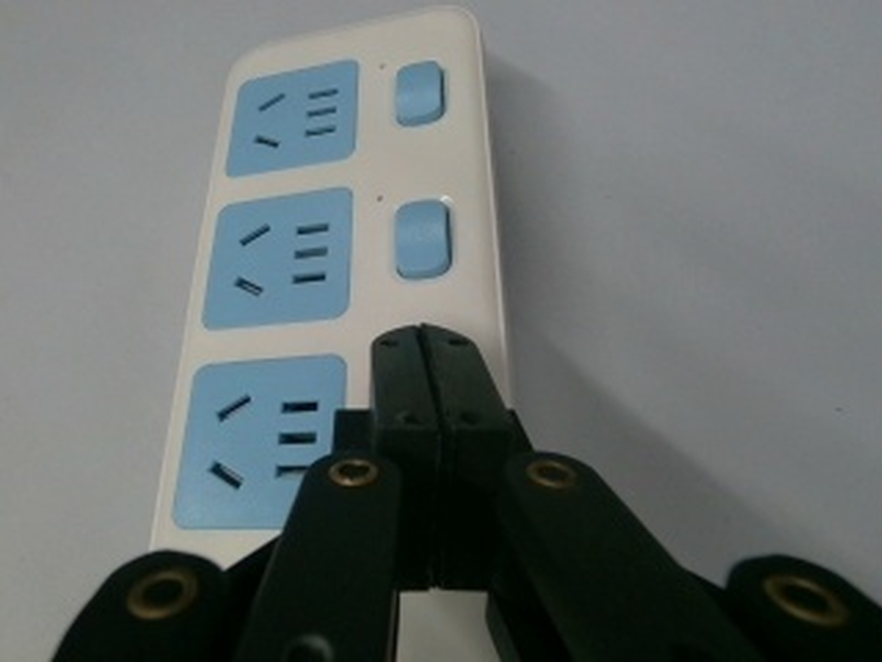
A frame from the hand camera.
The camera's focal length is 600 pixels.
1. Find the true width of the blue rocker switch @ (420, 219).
0.012 m.
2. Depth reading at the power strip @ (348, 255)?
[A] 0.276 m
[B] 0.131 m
B
